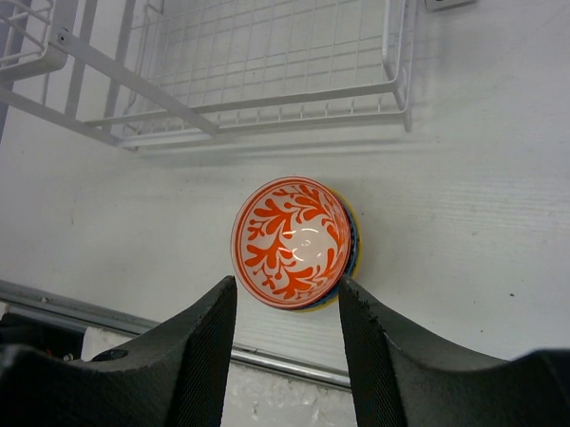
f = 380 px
Input: fingers to the red-orange patterned bowl near [291, 234] how far
In cm, please. Answer in a sentence.
Output: From the fingertips, the distance to the red-orange patterned bowl near [291, 234] comes to 21.9 centimeters.
